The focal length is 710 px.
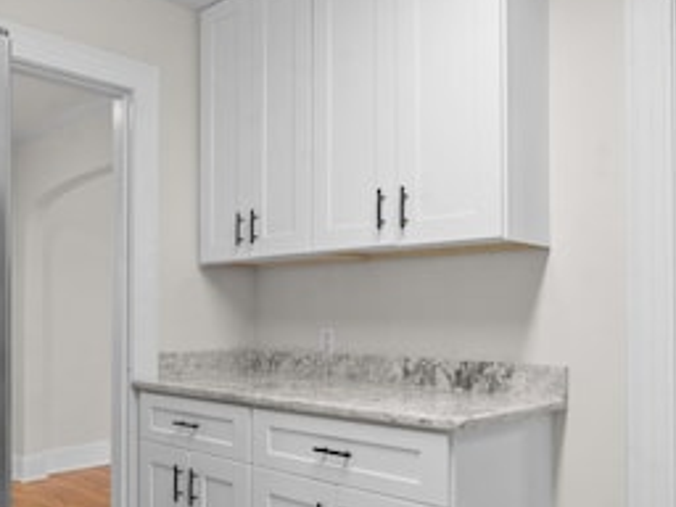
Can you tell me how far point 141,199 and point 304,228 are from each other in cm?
72

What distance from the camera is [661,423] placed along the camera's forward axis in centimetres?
216

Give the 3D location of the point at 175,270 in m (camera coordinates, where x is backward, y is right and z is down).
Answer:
(-3.02, -0.72, 0.08)

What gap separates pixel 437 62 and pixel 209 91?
113cm

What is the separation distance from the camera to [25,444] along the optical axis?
191 inches

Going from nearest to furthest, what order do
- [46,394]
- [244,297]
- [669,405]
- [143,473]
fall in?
[669,405] → [143,473] → [244,297] → [46,394]

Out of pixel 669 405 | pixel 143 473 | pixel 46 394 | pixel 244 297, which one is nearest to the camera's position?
pixel 669 405

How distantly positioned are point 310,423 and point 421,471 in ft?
1.30

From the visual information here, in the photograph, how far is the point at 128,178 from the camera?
9.47ft

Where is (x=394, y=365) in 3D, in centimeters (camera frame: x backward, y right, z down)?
(-281, 20, 45)

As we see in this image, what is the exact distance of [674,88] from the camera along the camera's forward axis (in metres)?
2.24

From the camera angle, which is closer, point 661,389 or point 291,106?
point 661,389

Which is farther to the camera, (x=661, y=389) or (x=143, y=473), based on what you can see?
(x=143, y=473)

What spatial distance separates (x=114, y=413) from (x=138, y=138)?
1149 mm

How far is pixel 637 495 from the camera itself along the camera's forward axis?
218cm

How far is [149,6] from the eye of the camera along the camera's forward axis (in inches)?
118

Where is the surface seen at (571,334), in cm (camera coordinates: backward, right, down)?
(-237, 71, 27)

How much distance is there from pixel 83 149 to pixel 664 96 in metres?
4.01

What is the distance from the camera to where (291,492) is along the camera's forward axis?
2.16 m

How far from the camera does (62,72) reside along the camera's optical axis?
2.62 meters

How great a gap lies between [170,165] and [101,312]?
299 cm

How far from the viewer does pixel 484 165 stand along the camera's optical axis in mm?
2256

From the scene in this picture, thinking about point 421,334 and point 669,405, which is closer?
point 669,405
